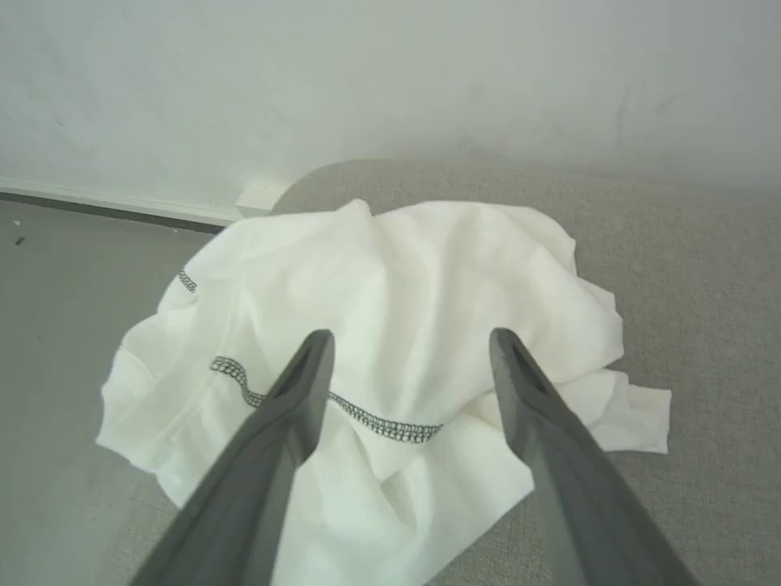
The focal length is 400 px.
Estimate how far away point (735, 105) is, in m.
0.330
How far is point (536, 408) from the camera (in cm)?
7.6
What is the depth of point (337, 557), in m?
0.162
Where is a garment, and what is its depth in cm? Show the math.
Pixel: (412, 268)
Opposite edges: (273, 216), (459, 555)
Apparent span = sqrt((459 - 273)**2 + (555 - 216)**2) = 387 px
Physical span ~ 20.2 cm
Depth = focal length * physical span / apparent span = 400 * 20.2 / 387 = 20.9 cm
